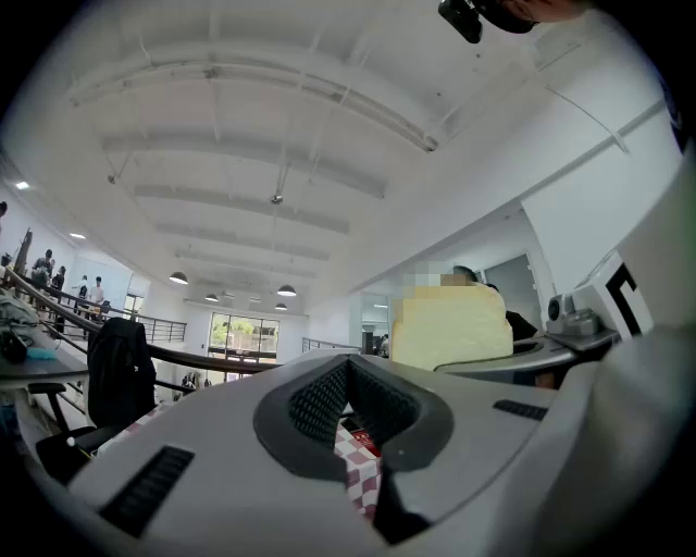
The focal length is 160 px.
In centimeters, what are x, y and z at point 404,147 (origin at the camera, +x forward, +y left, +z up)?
(194.3, -83.5, 188.7)

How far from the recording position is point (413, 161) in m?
2.120

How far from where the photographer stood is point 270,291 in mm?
7356

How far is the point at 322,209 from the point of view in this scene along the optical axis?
3.467 m

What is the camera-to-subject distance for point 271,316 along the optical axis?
7.247 m

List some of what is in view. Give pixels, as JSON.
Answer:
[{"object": "bread", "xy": [452, 324]}]

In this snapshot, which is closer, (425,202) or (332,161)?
(425,202)

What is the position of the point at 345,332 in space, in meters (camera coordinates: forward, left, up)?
(4.008, 0.027, -1.388)

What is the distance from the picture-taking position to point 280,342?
7.190 meters

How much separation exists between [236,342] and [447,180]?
9183mm

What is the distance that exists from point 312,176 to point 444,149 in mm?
1962

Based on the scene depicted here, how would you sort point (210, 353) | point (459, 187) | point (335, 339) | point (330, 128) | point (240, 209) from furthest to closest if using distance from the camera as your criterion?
point (210, 353) > point (335, 339) > point (240, 209) > point (330, 128) > point (459, 187)

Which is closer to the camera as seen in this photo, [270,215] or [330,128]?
[330,128]

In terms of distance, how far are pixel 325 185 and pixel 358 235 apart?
4.169 feet

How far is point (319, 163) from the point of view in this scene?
2.307 m

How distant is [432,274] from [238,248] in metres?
5.644

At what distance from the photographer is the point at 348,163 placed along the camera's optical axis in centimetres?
230.2

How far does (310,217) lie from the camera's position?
12.060 ft
